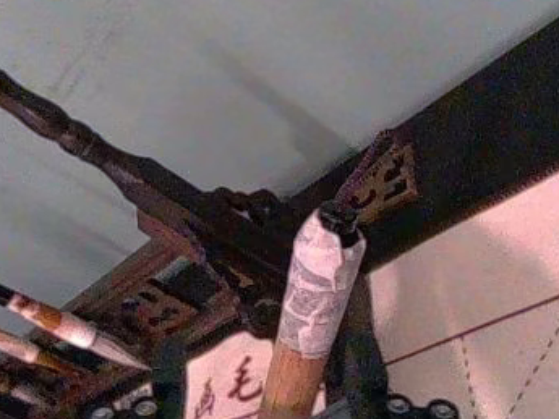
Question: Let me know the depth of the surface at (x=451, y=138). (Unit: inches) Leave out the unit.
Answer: 13.2

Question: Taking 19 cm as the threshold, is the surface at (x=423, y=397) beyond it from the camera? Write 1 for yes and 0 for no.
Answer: 1

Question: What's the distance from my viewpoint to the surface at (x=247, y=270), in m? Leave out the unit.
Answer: 0.266

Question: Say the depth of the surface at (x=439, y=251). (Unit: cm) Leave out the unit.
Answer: 29.7

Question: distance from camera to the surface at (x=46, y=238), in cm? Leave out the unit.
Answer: 49.0

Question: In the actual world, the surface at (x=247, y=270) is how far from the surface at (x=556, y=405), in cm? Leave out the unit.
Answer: 12.1

